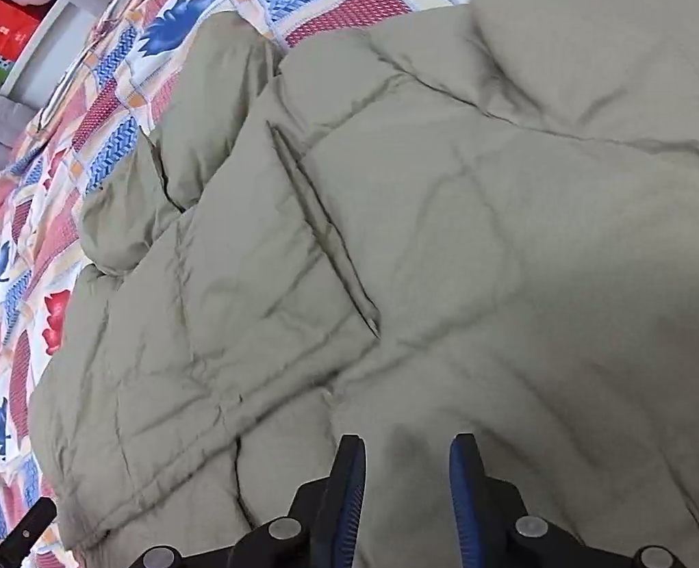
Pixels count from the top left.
Which is closest to the camera between the spot at (x=643, y=285) and the spot at (x=255, y=13)?
The spot at (x=643, y=285)
Hey, which is nearer the camera, the spot at (x=391, y=492) or the spot at (x=363, y=350)?
The spot at (x=391, y=492)
Compute the depth of the spot at (x=425, y=272) in camera coordinates.
15.7 cm
Using depth, how far is the spot at (x=391, y=492) from the spot at (x=332, y=206)?
12.6 cm
What's the z-distance of the spot at (x=599, y=66) from the camera?
12.7 cm
What's the camera's distance to the spot at (x=332, y=206)?
19.5 cm
The spot at (x=255, y=13) is how far from the spot at (x=363, y=350)?
36.6 cm
